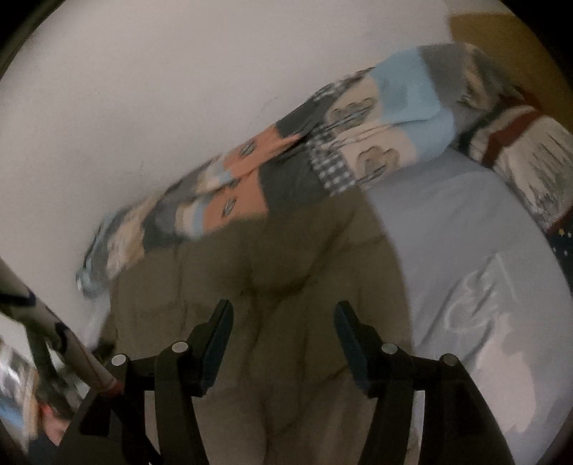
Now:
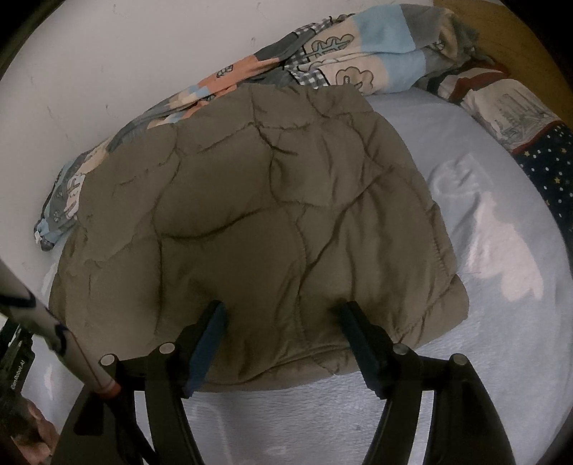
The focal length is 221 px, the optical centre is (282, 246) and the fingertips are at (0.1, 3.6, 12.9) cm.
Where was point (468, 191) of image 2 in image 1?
[482, 320]
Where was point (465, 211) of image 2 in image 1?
[470, 349]
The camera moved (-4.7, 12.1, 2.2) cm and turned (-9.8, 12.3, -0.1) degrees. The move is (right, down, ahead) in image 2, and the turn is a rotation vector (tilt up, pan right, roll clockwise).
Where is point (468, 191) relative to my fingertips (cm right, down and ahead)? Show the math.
In image 1: (482, 320)
Lens distortion: too large to triangulate
Depth ≈ 19.7 cm
Right of the camera ≈ 23.3 cm
Down from the camera ≈ -6.9 cm
From the fingertips = (right, down, depth) − fingertips = (23.3, -6.9, 19.7) − (0.1, 3.6, 12.9) = (23.2, -10.5, 6.8) cm
Between the fingers? no
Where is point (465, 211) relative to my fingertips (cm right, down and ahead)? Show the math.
In image 1: (470, 349)
Lens distortion: too large to triangulate
Depth ≈ 18.6 cm
Right of the camera ≈ 20.9 cm
Down from the camera ≈ -4.0 cm
From the fingertips = (right, down, depth) − fingertips = (20.9, -4.0, 18.6) − (0.1, 3.6, 12.9) = (20.8, -7.6, 5.7) cm
Between the fingers? no
